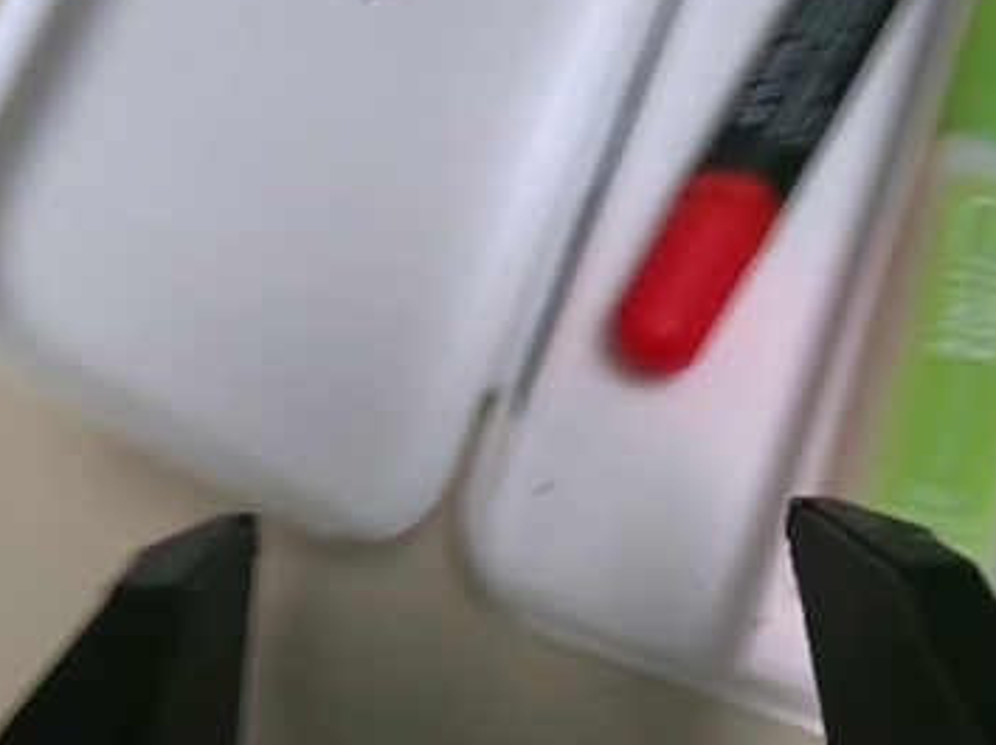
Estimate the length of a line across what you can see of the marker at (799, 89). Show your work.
Physical span ≈ 1.5 cm
Edge pixels: (757, 64), (837, 111)
Span in pixels = sqrt((837 - 757)^2 + (111 - 64)^2) = 93 px
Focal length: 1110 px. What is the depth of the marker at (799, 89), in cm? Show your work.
Distance from the camera = focal length * physical span / span in pixels = 1110 * 1.5 / 93 = 17.9 cm
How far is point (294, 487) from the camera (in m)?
0.16
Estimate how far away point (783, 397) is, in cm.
17.8
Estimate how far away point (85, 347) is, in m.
0.13
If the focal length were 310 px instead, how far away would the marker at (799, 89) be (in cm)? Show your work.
Distance from the camera = focal length * physical span / span in pixels = 310 * 1.5 / 93 = 5.0 cm
